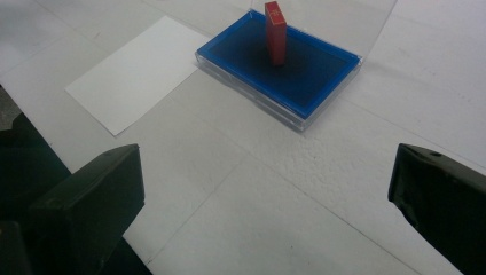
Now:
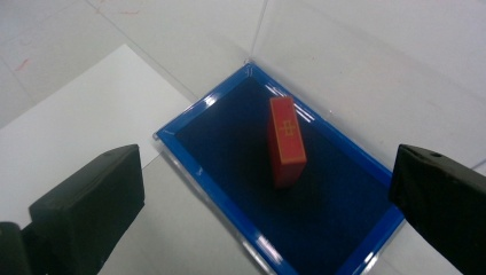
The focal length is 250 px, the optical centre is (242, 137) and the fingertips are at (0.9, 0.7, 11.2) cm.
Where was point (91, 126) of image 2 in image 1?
[150, 60]
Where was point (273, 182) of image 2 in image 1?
[272, 61]
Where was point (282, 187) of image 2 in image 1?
[278, 64]
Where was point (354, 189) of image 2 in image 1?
[321, 61]
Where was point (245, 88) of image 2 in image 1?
[249, 24]
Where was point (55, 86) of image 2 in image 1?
[121, 44]
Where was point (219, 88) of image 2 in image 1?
[232, 26]
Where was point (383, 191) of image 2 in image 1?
[338, 59]
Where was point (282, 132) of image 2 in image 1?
[272, 15]
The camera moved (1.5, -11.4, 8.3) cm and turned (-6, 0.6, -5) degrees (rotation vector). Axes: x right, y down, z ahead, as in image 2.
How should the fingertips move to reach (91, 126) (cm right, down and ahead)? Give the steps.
Match in image 1: (150, 60)
Lens distortion: small
Without the rotation = (150, 60) rotated by (6, -0.6, 5) degrees = (152, 22)
Shift in y = 22 − 126 = -104 px
Pixels from centre = 22 − 137 = -115 px
Depth = (focal length × move down − pixels from centre × move ahead) / shift = (250 × (-11.4) − (-115) × 8.3) / (-104) = (-2850 − (-954.5)) / (-104) = -1895.5 / (-104) = 18.2 cm
Right of the camera = (x − centre x) × depth / focal length = (91 − 242) × 18.2 / 250 = -11.0 cm
Down from the camera = (y − centre y) × depth / focal length = (126 − 137) × 18.2 / 250 = -0.8 cm
Offset = (right, down, depth) − fingertips = (-11.0, -0.8, 18.2) − (0.9, 0.7, 11.2) = (-11.9, -1.5, 7.0) cm
Between the fingers? no
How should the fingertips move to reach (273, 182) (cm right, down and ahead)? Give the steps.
Match in image 1: (272, 61)
Lens distortion: small
Without the rotation = (272, 61) rotated by (6, -0.6, 5) degrees = (278, 34)
Shift in y = 34 − 182 = -148 px
Pixels from centre = 34 − 137 = -103 px
Depth = (focal length × move down − pixels from centre × move ahead) / shift = (250 × (-11.4) − (-103) × 8.3) / (-148) = (-2850 − (-854.9)) / (-148) = -1995.1 / (-148) = 13.5 cm
Right of the camera = (x − centre x) × depth / focal length = (273 − 242) × 13.5 / 250 = 1.7 cm
Down from the camera = (y − centre y) × depth / focal length = (182 − 137) × 13.5 / 250 = 2.4 cm
Offset = (right, down, depth) − fingertips = (1.7, 2.4, 13.5) − (0.9, 0.7, 11.2) = (0.8, 1.7, 2.3) cm
Between the fingers? no
